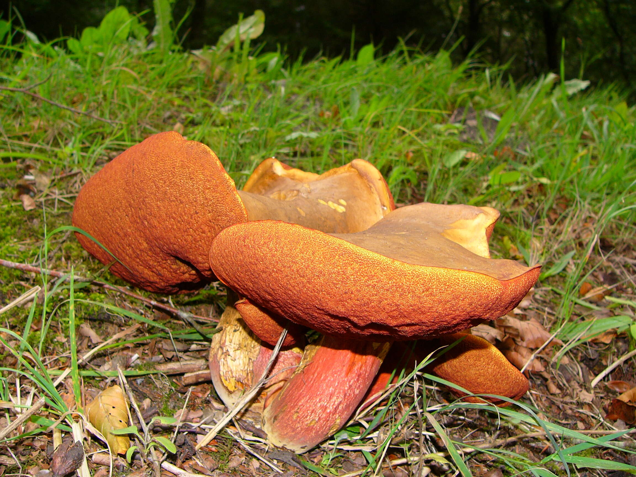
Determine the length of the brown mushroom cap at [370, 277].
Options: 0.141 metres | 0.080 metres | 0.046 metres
0.141 metres
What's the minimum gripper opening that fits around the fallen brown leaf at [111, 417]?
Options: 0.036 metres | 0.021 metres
0.021 metres
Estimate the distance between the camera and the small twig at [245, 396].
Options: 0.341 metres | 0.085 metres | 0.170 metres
0.341 metres
